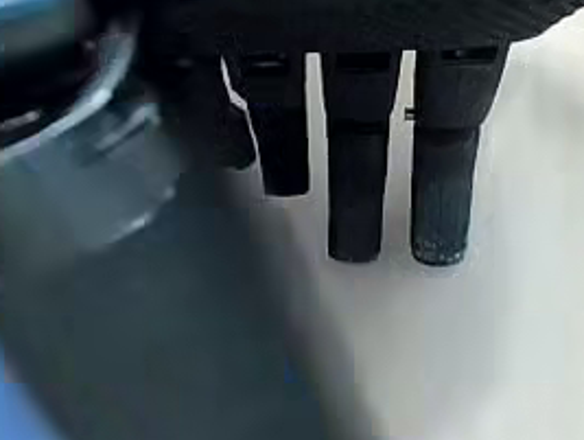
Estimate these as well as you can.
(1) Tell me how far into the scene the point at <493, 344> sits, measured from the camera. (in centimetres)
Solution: 15.8 centimeters
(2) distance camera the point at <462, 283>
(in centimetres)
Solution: 16.5 centimeters
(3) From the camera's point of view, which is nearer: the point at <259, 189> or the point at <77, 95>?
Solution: the point at <77, 95>
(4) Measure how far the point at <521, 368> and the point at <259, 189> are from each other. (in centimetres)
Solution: 7.5 centimeters
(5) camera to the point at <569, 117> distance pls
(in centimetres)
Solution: 16.4 centimeters
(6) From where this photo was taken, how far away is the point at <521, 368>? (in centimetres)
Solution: 15.5 centimeters
